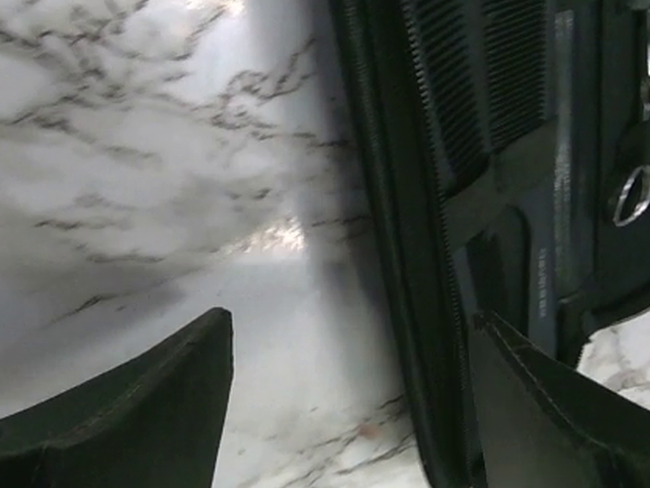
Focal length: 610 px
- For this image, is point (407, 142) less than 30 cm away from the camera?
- yes
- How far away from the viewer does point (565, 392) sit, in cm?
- Roughly 9 cm from the viewpoint.
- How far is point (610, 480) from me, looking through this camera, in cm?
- 6 cm.
